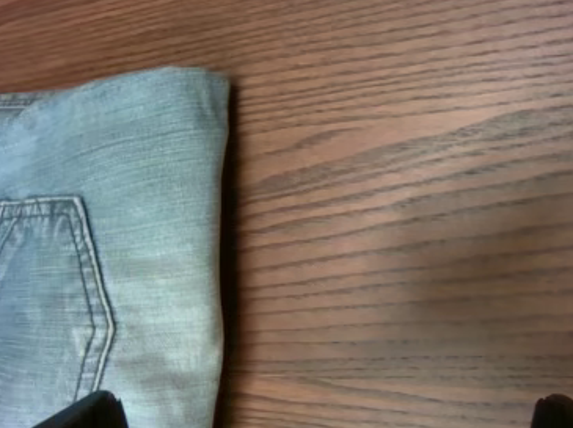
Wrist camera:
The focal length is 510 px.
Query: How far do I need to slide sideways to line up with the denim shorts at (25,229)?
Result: Left by 15.7 cm
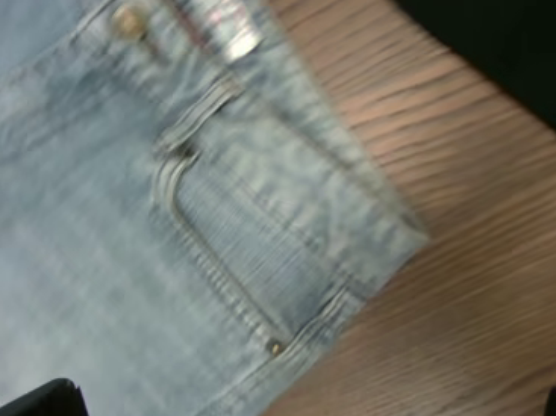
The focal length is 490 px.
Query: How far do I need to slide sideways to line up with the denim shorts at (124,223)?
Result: Left by 10.6 cm
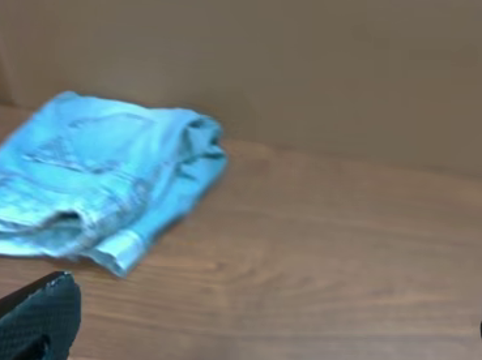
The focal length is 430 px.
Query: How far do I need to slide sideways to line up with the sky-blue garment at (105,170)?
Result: Left by 20.0 cm
